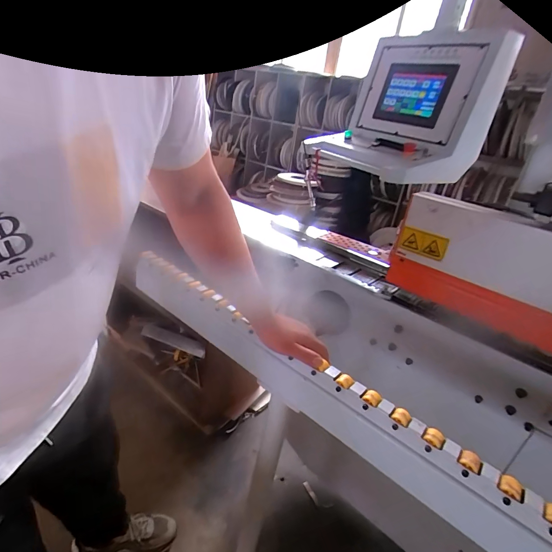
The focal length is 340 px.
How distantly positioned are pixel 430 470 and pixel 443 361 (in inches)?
14.93

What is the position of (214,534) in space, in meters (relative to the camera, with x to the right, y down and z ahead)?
(-0.197, 0.831, 1.100)

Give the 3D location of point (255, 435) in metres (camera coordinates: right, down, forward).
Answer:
(-0.083, 0.657, 1.406)

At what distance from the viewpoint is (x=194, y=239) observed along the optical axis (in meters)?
0.500

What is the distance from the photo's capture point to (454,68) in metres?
1.090

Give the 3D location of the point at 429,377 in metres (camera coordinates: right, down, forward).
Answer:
(0.369, 0.244, 0.820)

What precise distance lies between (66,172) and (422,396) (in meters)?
0.852

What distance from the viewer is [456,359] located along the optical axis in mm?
784

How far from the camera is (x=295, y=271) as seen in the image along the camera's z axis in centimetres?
103.7

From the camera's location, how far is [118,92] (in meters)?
0.259

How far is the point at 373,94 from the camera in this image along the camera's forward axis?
4.274ft

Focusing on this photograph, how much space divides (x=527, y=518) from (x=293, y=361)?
368mm

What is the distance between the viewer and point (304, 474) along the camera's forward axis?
49.55 inches

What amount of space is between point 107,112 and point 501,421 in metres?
0.883

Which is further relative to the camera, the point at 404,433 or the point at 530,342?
the point at 530,342

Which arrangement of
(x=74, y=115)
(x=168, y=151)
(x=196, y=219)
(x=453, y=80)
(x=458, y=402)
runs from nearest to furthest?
1. (x=74, y=115)
2. (x=168, y=151)
3. (x=196, y=219)
4. (x=458, y=402)
5. (x=453, y=80)

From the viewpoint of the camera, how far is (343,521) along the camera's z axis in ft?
3.832

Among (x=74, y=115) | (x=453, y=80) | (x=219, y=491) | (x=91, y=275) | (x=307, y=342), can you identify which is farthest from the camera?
(x=219, y=491)

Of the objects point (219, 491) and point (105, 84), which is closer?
point (105, 84)

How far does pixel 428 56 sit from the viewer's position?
1.164 meters

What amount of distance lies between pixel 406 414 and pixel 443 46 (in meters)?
1.200

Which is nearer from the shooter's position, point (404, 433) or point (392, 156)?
point (404, 433)

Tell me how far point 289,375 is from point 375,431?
0.167m
